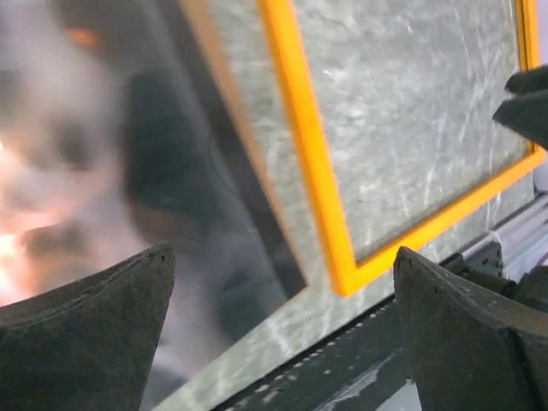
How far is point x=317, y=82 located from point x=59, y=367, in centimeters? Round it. around 31 cm
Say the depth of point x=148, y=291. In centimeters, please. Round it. around 13 cm
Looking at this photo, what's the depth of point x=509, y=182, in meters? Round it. around 0.52 m
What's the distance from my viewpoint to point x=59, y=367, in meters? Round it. around 0.08 m
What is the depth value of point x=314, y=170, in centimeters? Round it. around 33 cm
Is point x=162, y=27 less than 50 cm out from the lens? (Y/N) Y
